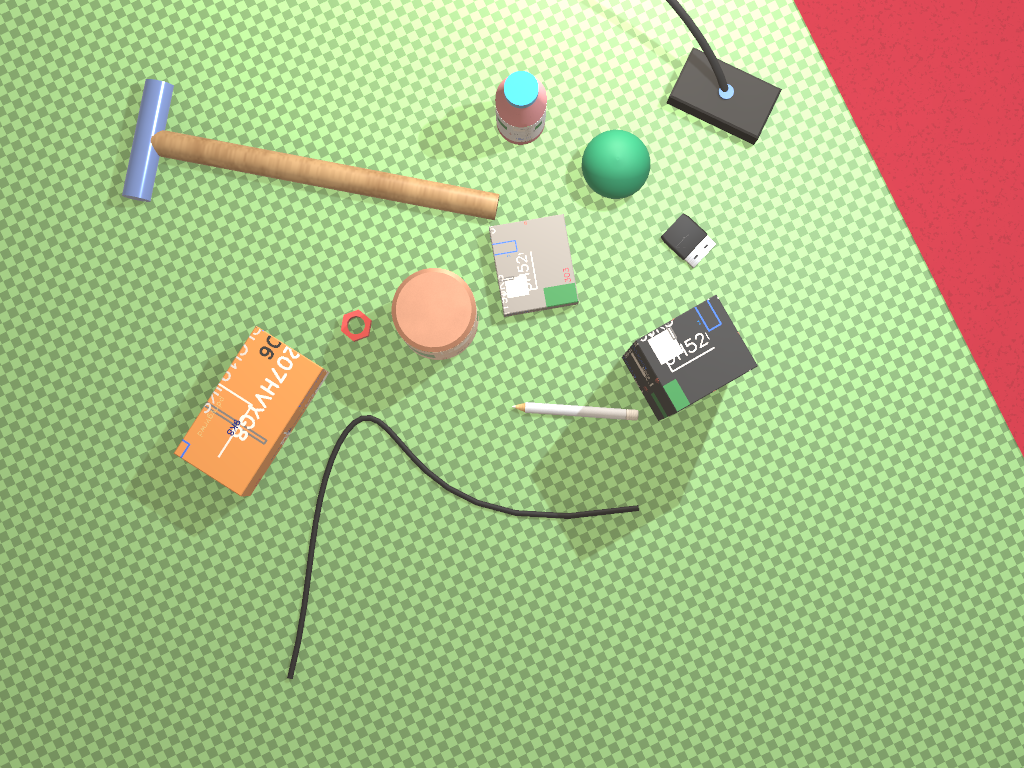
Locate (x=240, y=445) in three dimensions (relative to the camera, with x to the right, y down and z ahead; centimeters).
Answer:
(-24.2, 5.5, 171.0)

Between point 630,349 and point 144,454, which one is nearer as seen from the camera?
point 630,349

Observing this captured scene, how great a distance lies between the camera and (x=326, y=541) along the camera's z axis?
5.803ft

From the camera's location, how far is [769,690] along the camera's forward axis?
5.778 ft

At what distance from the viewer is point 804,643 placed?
5.785 feet

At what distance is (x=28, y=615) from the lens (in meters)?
1.766

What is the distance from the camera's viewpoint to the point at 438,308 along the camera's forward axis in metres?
1.670

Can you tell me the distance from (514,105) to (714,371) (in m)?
0.292

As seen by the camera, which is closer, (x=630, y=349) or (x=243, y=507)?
(x=630, y=349)

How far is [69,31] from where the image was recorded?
1.795 metres

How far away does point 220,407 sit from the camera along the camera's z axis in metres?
1.712

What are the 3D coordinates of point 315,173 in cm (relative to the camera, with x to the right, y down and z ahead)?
(-18.1, -19.4, 176.1)

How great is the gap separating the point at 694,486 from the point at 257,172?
49.7 cm

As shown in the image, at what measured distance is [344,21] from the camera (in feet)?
5.888

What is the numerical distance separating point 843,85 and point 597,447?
3.755 feet

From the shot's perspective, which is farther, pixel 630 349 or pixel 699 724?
pixel 699 724

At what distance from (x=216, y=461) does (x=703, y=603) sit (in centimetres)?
46.3
